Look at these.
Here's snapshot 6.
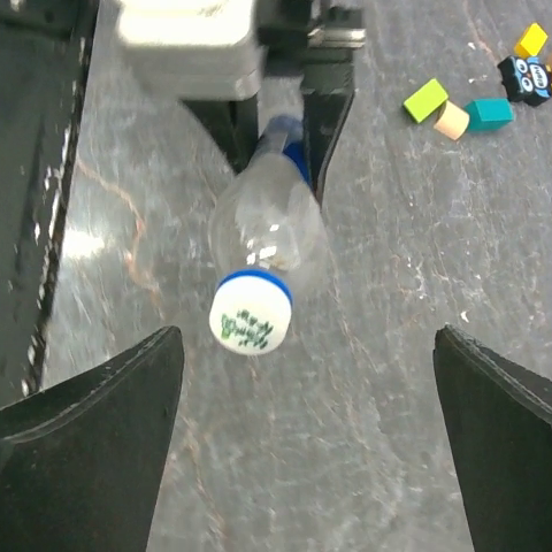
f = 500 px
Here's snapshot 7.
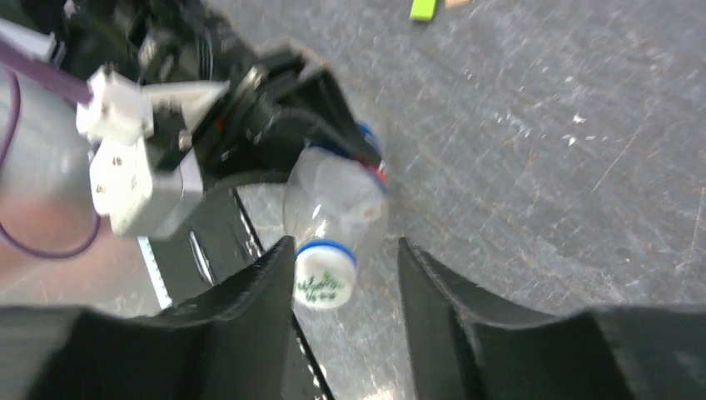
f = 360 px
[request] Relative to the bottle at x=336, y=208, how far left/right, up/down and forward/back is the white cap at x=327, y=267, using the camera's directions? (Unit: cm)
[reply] left: 0.3 cm, down: 2.5 cm and back: 3.9 cm
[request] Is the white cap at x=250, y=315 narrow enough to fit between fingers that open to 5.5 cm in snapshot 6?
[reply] yes
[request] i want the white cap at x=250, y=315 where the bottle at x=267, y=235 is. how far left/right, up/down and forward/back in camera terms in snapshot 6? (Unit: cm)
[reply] right: 0.3 cm, up: 3.2 cm and forward: 3.1 cm
